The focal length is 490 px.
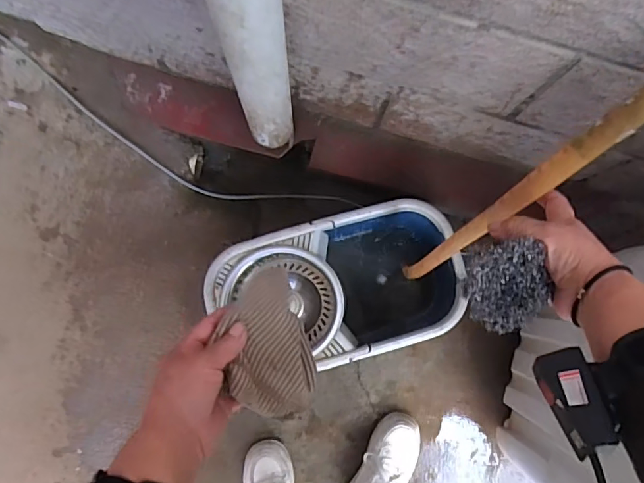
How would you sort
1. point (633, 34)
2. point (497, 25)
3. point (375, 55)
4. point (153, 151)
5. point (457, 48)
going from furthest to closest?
point (153, 151), point (375, 55), point (457, 48), point (497, 25), point (633, 34)

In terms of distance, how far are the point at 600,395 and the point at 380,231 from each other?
28.71 inches

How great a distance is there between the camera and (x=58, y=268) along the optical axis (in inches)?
37.60

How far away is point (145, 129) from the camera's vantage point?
0.992 metres

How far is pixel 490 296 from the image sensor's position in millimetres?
372

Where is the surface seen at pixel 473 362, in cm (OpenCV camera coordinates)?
(34.1, 27.3, 106.1)

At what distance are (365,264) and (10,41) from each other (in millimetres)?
778

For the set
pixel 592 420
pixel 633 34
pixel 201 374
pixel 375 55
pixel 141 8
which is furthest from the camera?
pixel 141 8

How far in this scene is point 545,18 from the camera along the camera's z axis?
507 millimetres

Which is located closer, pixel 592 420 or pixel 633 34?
pixel 592 420

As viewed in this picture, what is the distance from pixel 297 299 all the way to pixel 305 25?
47.8cm

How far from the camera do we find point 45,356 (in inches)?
37.23

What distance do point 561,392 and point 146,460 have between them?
0.280 meters

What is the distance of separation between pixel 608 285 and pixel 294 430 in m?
0.857

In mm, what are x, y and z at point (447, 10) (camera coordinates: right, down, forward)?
(138, -251, 545)

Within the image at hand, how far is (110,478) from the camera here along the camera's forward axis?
1.023 feet

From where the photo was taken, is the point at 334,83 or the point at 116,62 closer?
the point at 334,83

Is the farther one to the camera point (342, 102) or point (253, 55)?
point (342, 102)

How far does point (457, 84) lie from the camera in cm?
68.8

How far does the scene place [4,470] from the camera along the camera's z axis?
0.880 m

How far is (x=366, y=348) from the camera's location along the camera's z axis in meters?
0.850

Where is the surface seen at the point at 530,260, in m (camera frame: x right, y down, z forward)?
(0.163, 0.016, 0.371)

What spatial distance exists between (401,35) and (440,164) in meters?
0.435
